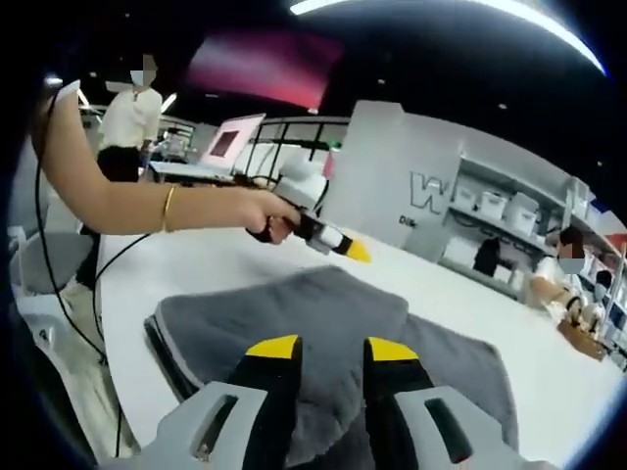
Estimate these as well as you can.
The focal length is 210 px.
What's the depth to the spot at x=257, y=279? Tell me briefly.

0.314m, roughly.

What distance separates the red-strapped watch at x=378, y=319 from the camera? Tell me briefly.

I don't see any red-strapped watch in this image.

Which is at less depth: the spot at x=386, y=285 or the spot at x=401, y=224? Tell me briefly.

Going with the spot at x=386, y=285.

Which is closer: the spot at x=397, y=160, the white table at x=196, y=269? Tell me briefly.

It's the white table at x=196, y=269.

